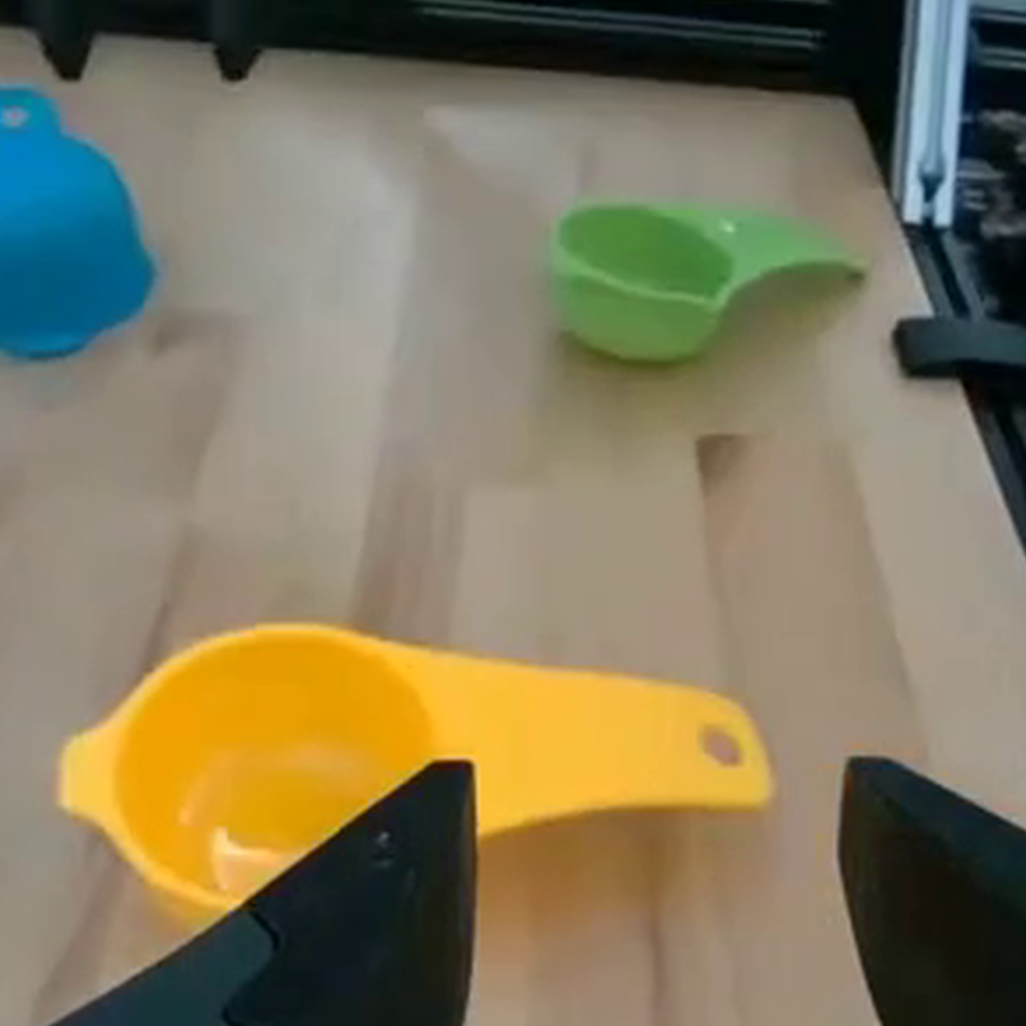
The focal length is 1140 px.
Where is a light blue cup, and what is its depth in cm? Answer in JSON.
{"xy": [33, 267], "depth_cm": 32.7}
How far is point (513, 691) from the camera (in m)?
0.230
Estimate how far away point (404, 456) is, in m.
0.323
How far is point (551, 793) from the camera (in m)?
0.216
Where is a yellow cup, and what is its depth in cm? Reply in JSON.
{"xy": [292, 719], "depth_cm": 24.1}
